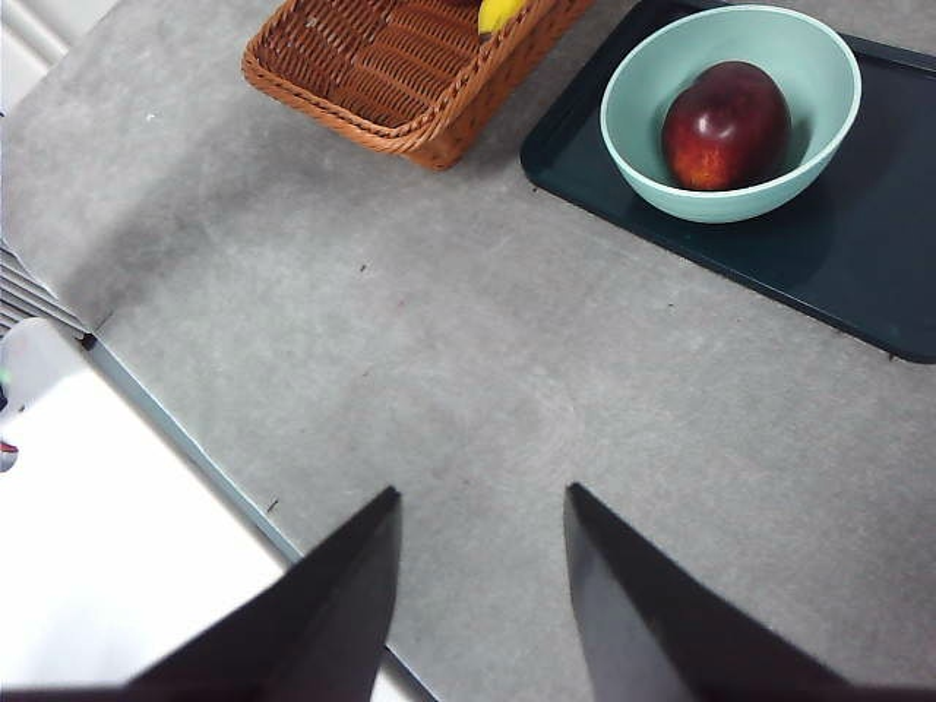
In the gripper's own frame, what is the left/right and up/down move toward the plum? Right: 12cm and up: 6cm.
Need the vertical delta between the gripper's pointing axis and the basket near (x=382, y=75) in tool coordinates. Up: 8cm.
Relative to the gripper, how far over to the left or right is the basket? Left: 7cm.
Should you shift left or right to be lined up with the bowl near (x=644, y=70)? Right.
How far must the end effector move forward until its tips are level with the bowl? 30cm.
how far is the plum in front of gripper along the direction its pointing 23cm.
Based on the wrist camera, what up or down move of the end effector aligns it with the bowl? Up: 8cm.
